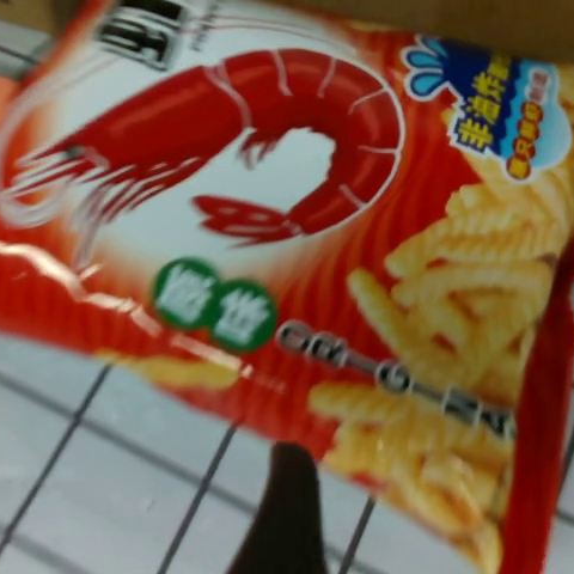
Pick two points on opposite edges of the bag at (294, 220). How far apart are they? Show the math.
Physical span ≈ 12.4 cm
Endpoints: (210, 412), (380, 27)
Apparent span = √((380 - 210)² + (412 - 27)²) = 421 px
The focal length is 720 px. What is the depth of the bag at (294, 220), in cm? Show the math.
Depth = focal length · physical span / apparent span = 720 · 12.4 / 421 = 21.2 cm
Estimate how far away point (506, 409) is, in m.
0.189
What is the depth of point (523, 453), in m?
0.196
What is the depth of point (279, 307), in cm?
19.5
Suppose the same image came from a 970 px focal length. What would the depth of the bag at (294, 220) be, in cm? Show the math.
Depth = focal length · physical span / apparent span = 970 · 12.4 / 421 = 28.6 cm
